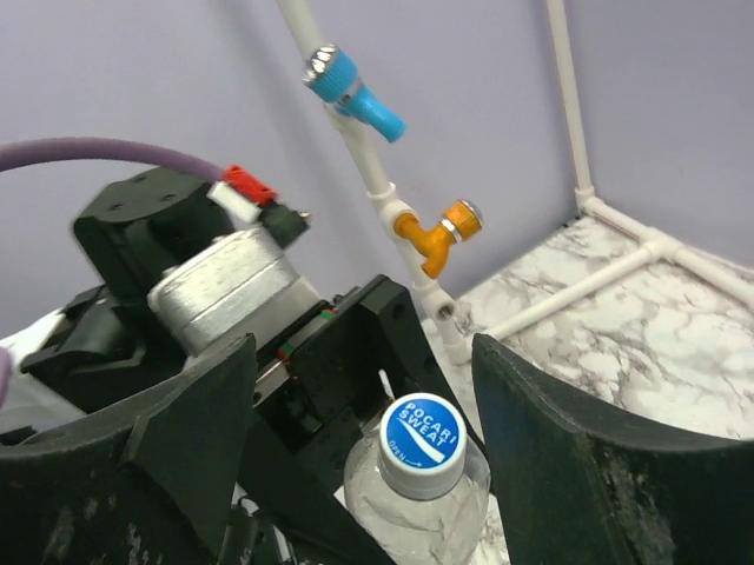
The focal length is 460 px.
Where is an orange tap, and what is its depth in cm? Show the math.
Pixel: (460, 224)
Opposite edges: (416, 248), (472, 206)
Apparent span = sqrt((472 - 416)^2 + (248 - 206)^2) = 70 px
True span: about 7.0 cm
Distance = focal length * true span / apparent span = 460 * 7.0 / 70 = 46.0 cm
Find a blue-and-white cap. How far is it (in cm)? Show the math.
Pixel: (422, 429)
Opposite edges: (422, 393), (422, 499)
Apparent span = 499 - 393 = 106 px
True span: about 3.5 cm
Distance = focal length * true span / apparent span = 460 * 3.5 / 106 = 15.2 cm
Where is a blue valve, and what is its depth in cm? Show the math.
Pixel: (333, 79)
Opposite edges: (311, 56), (400, 137)
Apparent span = sqrt((400 - 311)^2 + (137 - 56)^2) = 120 px
True span: about 8.9 cm
Distance = focal length * true span / apparent span = 460 * 8.9 / 120 = 34.1 cm
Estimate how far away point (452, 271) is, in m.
0.84
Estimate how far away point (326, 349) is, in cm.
20.1
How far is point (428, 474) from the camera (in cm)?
14.7
